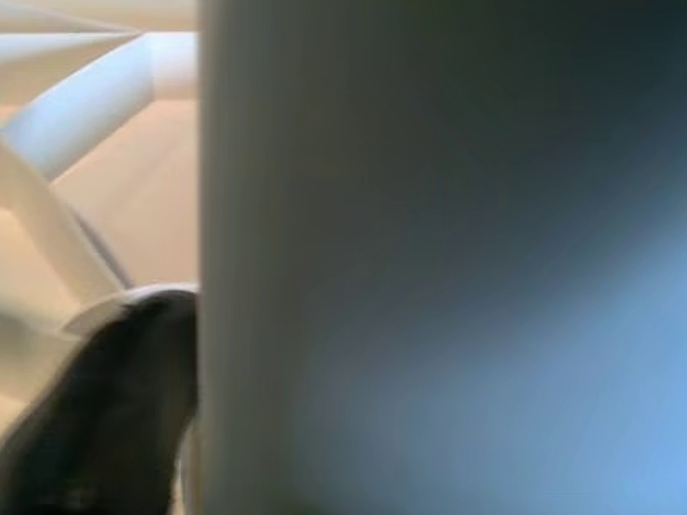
The spot at pixel 118,195 is at a depth of 21.9 centimeters.
The depth at the spot at pixel 95,175 is 22.7 centimeters.
The camera's distance to the spot at pixel 154,338 comes out to 7.4 centimeters.
